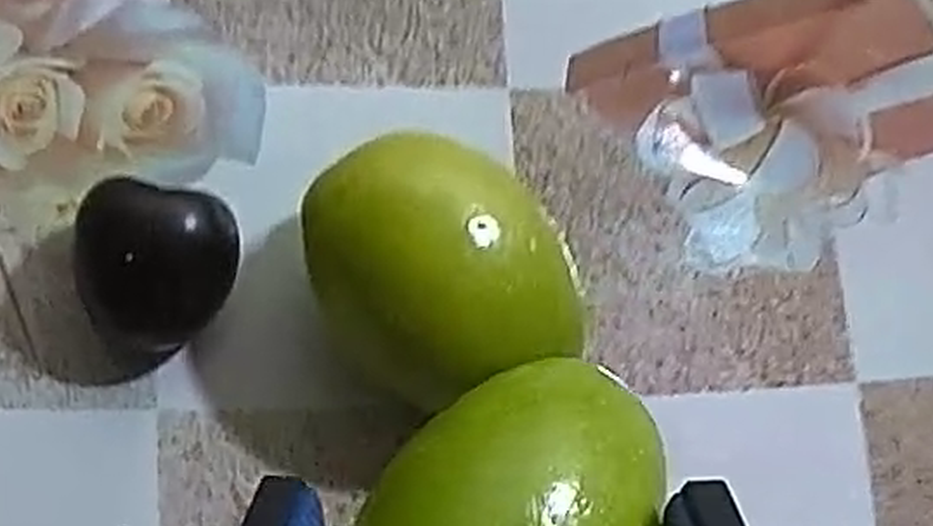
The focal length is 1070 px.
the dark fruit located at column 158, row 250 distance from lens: 7 inches
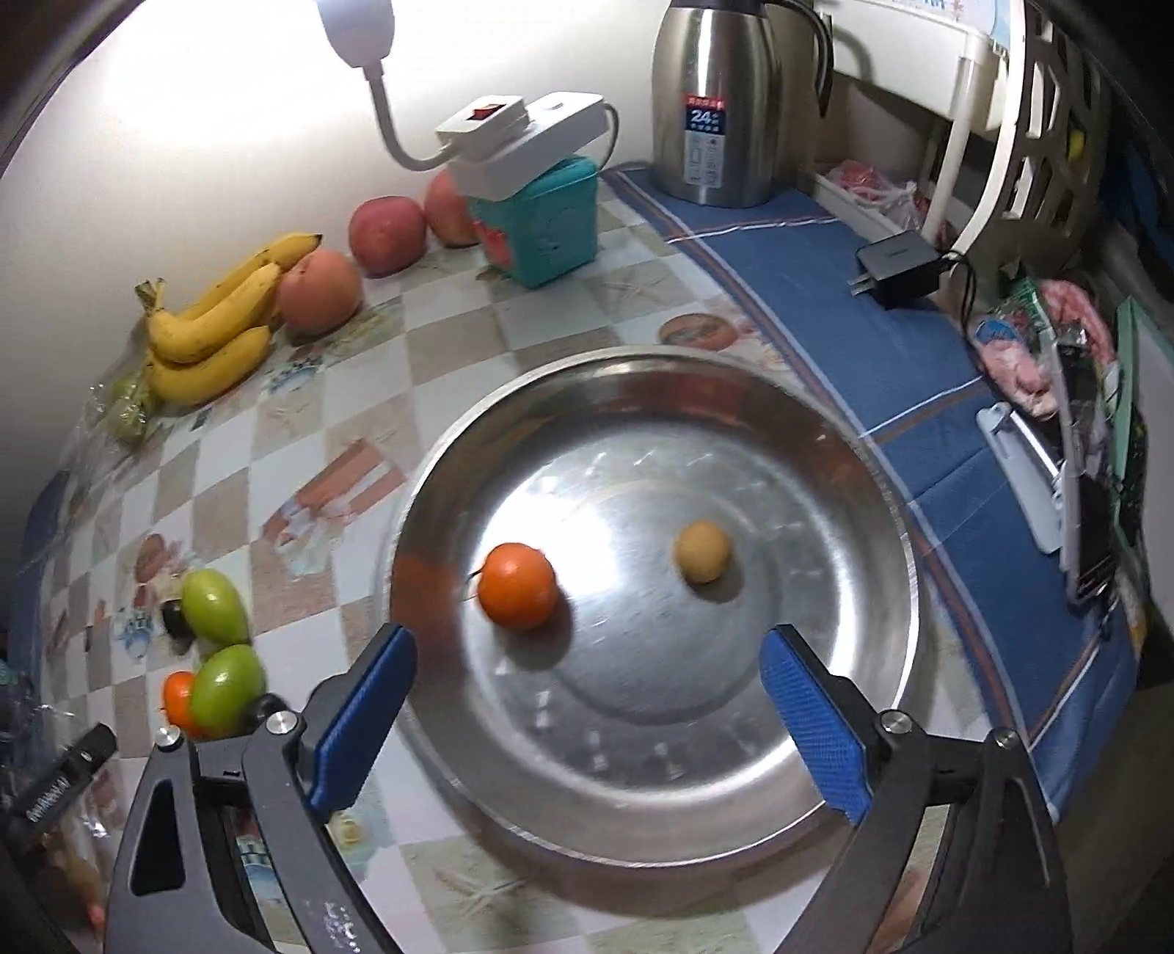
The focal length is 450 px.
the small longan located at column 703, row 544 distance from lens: 7 inches
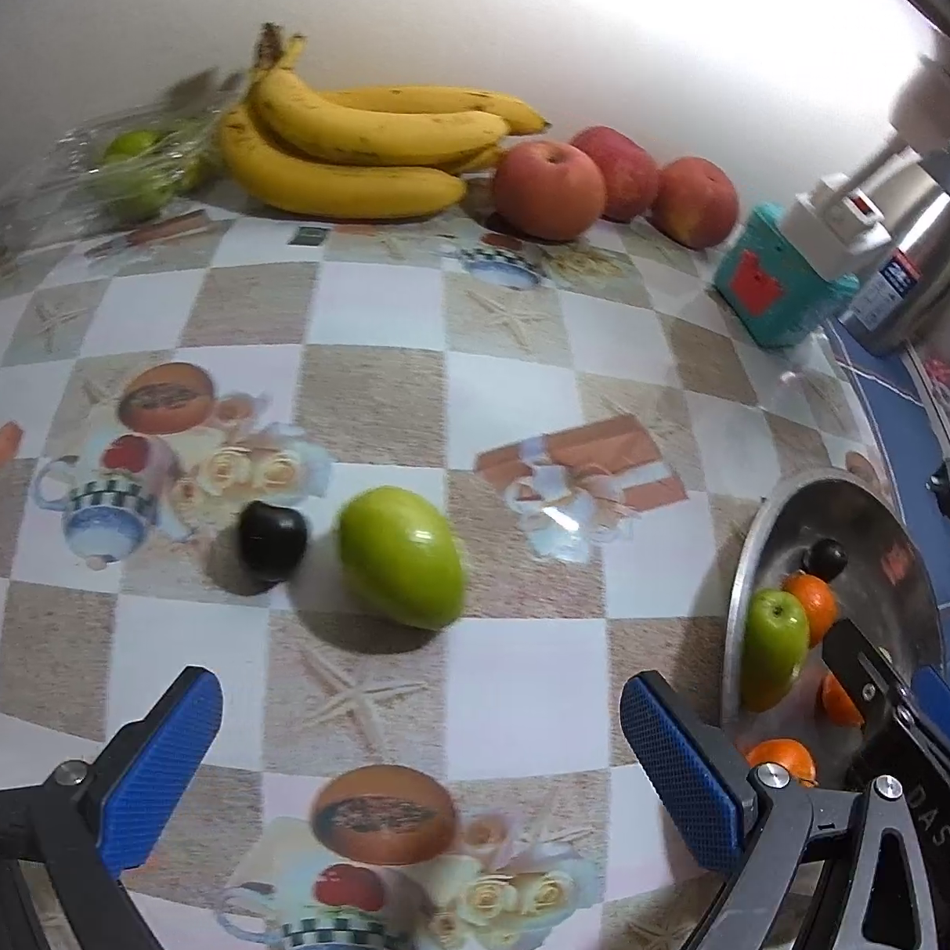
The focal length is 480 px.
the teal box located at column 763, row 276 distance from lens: 9 inches
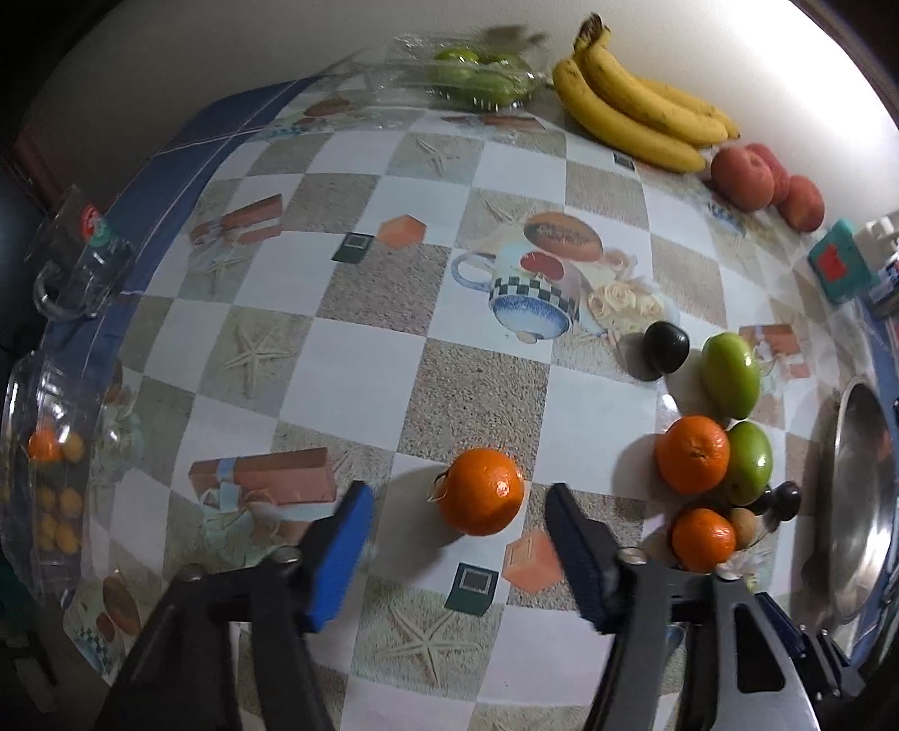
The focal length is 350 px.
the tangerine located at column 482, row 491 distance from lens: 5 inches
